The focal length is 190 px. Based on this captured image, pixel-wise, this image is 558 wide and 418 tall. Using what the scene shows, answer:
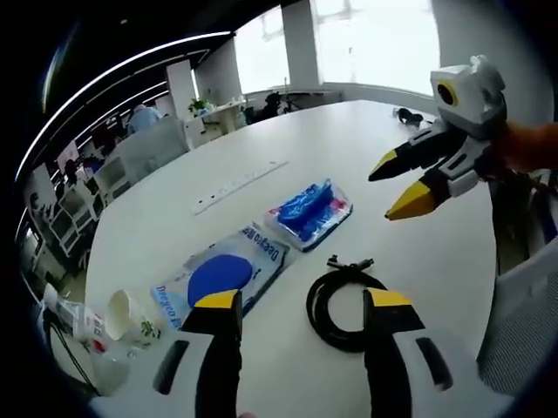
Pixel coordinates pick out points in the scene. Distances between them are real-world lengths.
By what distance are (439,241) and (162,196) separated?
2.355 feet

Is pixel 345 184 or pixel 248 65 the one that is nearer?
pixel 345 184

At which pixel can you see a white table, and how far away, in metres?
[367, 157], 0.490 metres

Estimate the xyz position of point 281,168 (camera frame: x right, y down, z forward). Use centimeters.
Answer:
(-4.1, -12.3, 48.2)

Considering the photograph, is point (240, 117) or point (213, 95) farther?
point (213, 95)

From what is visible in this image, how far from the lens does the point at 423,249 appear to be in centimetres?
24.1

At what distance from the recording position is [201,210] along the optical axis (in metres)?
0.38

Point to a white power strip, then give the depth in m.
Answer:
(240, 185), 0.440 m

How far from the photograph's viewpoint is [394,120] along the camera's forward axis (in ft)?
2.77

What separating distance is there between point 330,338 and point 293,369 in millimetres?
56

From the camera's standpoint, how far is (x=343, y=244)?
0.903 ft

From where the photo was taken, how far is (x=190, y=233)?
13.00 inches

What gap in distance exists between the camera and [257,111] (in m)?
2.32

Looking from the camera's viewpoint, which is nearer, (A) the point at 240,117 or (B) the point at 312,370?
(B) the point at 312,370

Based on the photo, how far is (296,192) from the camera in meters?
0.39

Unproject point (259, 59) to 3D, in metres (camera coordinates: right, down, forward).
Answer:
(-0.734, -3.053, 2.628)

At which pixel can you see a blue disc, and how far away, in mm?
(221, 274), 240 mm

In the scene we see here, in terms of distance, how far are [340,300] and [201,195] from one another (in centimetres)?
40.8

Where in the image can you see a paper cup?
(127,315)

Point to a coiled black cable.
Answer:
(342,306)

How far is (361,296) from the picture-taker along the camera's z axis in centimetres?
20.7

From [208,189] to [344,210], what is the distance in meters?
0.35

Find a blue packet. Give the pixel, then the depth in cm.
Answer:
[310,212], 30.8 cm
